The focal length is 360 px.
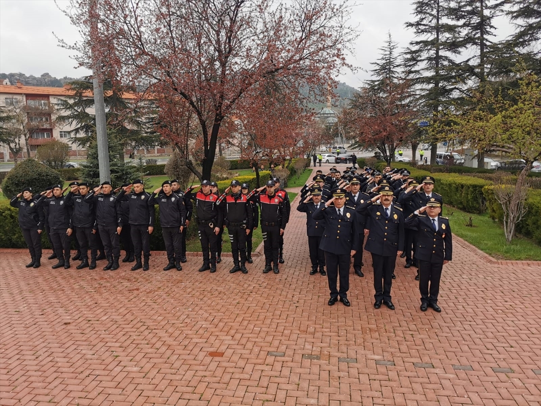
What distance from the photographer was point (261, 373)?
13.7 feet

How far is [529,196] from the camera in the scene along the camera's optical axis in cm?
985

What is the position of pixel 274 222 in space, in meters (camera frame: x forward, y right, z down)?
(7.65, 0.09, 0.42)

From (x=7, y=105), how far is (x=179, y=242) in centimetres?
4999

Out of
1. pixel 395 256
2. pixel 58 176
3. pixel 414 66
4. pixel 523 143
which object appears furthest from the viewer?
pixel 414 66

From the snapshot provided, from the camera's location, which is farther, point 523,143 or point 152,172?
point 152,172

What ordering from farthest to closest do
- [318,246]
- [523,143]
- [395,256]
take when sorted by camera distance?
1. [523,143]
2. [318,246]
3. [395,256]

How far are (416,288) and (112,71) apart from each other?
854cm

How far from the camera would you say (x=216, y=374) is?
165 inches

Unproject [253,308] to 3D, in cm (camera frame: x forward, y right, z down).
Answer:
(596, -29, 176)

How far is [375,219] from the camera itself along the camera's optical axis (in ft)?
19.9

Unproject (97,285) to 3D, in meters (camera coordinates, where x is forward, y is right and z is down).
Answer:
(7.25, -3.52, 1.67)

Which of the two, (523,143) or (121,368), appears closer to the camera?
(121,368)

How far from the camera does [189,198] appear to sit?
27.1 feet

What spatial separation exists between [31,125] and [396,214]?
4732 cm

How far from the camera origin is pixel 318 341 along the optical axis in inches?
191

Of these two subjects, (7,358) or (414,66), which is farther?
(414,66)

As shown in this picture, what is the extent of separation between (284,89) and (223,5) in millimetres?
2762

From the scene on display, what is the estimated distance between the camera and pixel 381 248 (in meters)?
5.84

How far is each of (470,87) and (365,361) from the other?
26404 mm

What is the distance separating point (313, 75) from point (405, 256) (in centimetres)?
523

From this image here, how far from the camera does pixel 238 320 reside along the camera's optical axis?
552 cm

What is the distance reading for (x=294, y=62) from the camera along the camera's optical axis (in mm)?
9312
